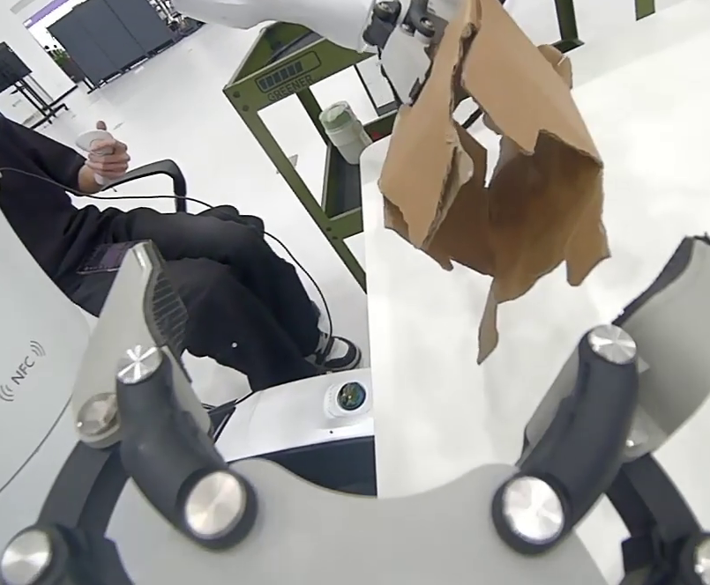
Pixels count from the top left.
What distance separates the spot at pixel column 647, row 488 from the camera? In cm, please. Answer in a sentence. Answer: The distance from the camera to the spot at pixel column 647, row 488 is 7.8 centimeters.
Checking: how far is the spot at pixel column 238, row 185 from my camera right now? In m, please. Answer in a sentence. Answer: Along the camera's viewing axis, the spot at pixel column 238, row 185 is 2.249 meters out.
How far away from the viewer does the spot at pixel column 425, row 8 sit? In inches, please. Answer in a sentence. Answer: In camera coordinates, the spot at pixel column 425, row 8 has a depth of 8.6 inches.
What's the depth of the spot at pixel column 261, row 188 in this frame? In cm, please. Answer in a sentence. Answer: The depth of the spot at pixel column 261, row 188 is 210.8 centimeters.
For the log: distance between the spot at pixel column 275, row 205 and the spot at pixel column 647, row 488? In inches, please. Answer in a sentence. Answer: In the real scene, the spot at pixel column 275, row 205 and the spot at pixel column 647, row 488 are separated by 77.8 inches, point to point.
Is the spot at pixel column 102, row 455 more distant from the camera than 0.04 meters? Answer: yes
